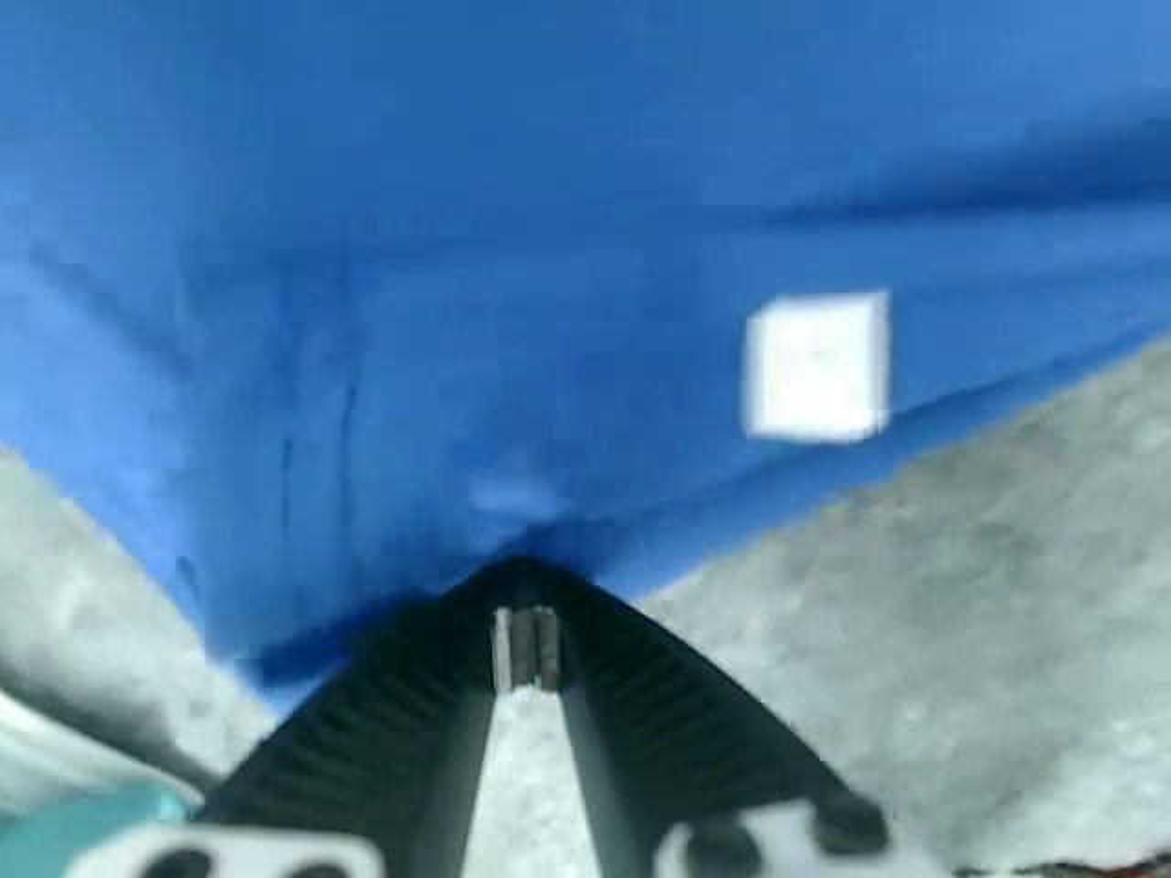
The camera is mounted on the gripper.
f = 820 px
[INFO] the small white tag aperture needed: 0.9 inches
